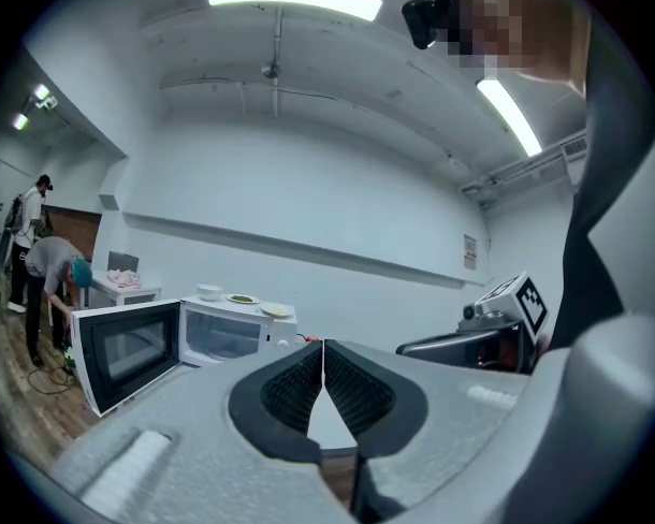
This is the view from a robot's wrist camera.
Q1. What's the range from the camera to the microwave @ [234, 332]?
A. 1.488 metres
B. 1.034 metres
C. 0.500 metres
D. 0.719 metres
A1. D

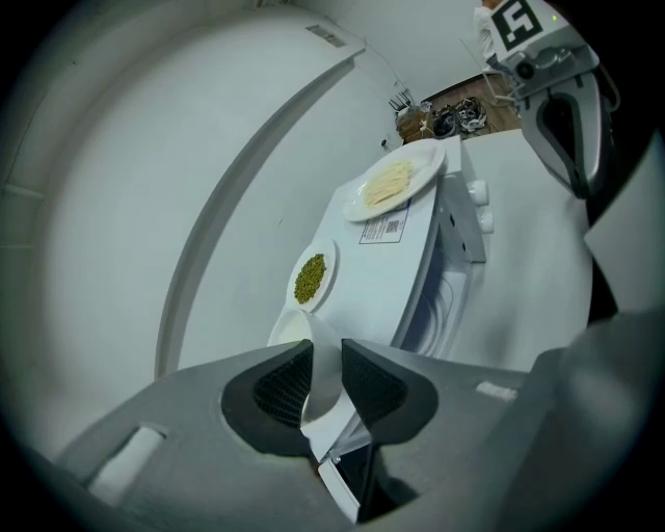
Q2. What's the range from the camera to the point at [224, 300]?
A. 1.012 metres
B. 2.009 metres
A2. A

